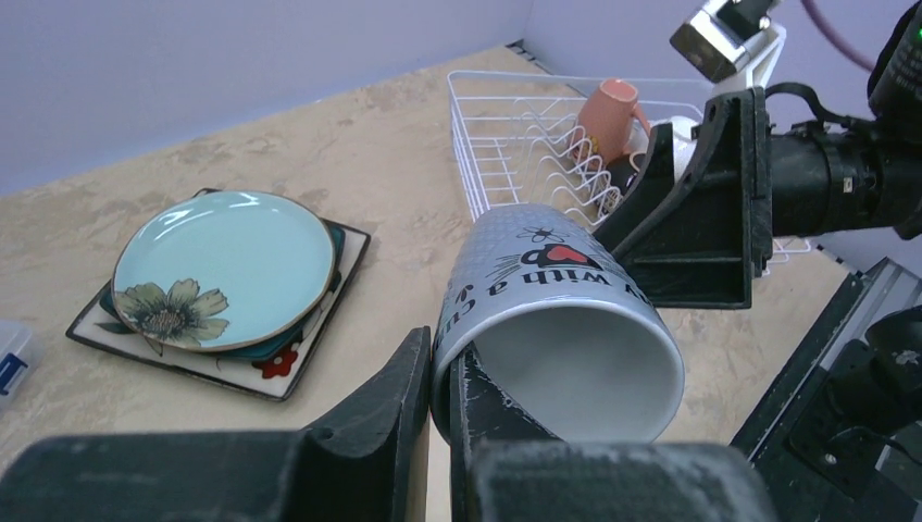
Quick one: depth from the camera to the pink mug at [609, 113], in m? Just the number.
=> 0.602
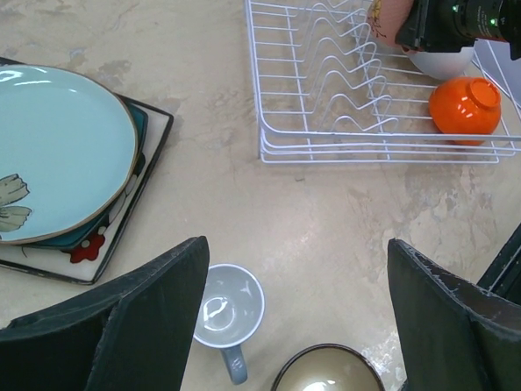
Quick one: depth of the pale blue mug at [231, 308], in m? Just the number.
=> 0.353
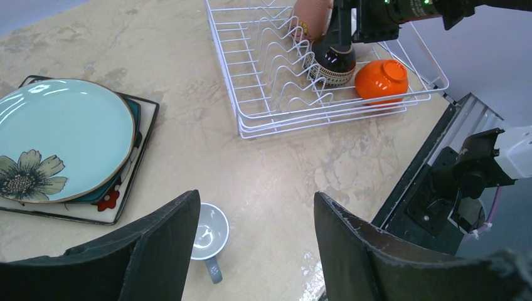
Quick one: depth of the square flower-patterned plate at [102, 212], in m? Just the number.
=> 0.379
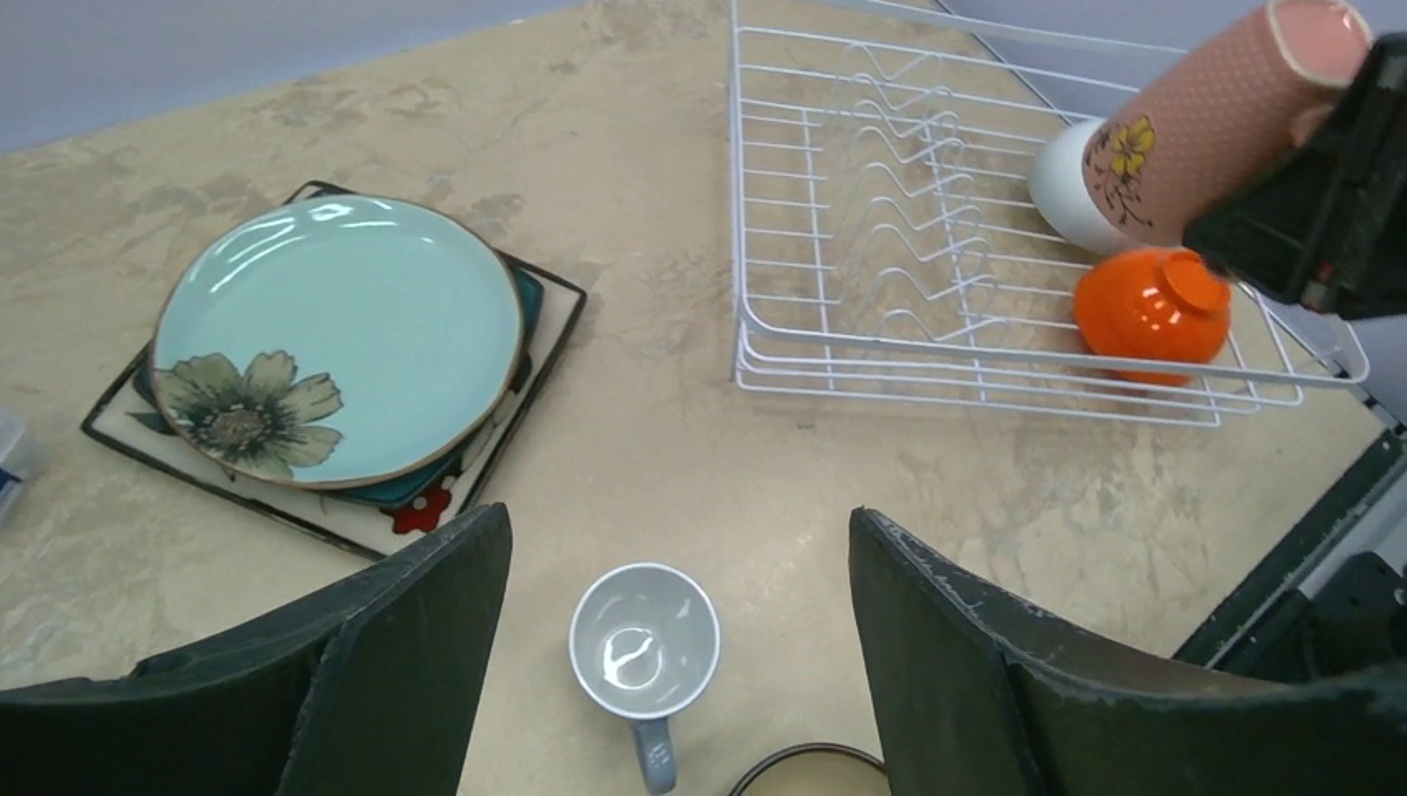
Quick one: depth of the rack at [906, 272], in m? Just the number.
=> 0.560
